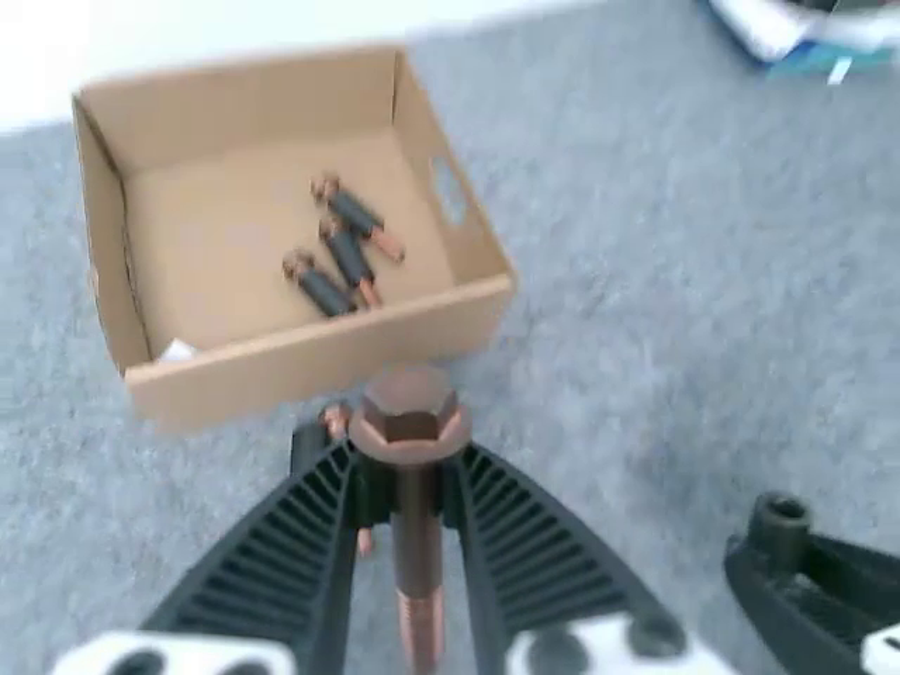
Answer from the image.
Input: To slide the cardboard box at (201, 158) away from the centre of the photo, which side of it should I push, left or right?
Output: right
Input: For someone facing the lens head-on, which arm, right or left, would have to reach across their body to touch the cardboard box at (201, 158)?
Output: left
